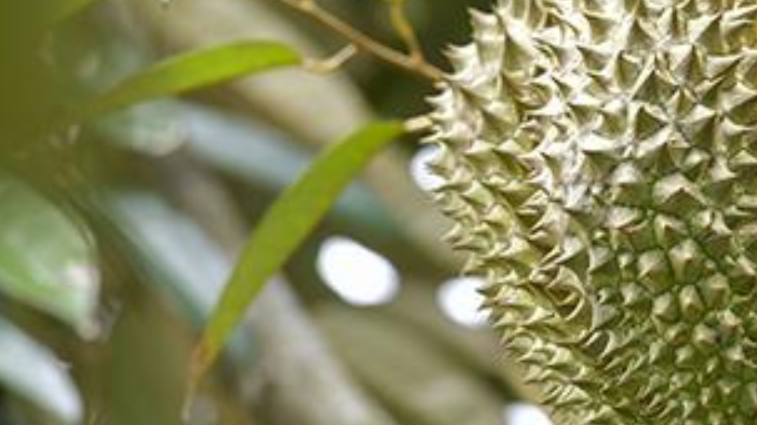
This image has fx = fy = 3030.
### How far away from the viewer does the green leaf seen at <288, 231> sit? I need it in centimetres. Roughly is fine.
Roughly 120 centimetres

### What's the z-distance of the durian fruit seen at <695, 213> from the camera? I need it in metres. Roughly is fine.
Roughly 1.05 metres

